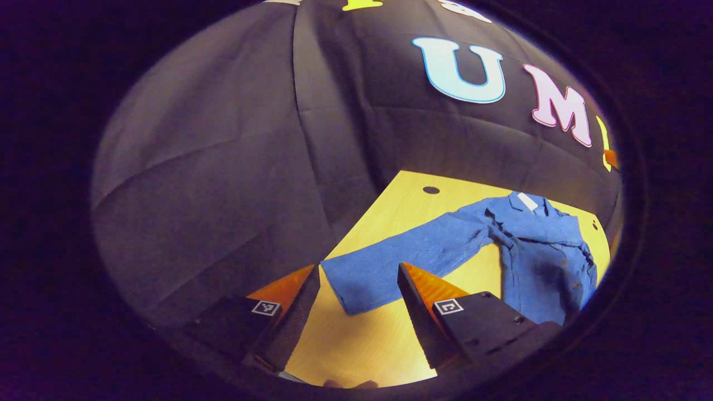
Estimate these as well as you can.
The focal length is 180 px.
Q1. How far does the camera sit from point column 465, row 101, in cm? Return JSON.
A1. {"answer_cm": 37.1}

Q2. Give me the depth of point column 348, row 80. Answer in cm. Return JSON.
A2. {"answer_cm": 48.3}

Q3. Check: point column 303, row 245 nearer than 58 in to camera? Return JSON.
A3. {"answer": true}

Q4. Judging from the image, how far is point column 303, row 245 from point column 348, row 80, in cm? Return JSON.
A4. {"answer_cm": 76.3}

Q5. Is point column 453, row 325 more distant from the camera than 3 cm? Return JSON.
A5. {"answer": true}

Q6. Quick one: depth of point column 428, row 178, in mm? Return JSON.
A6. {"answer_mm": 561}

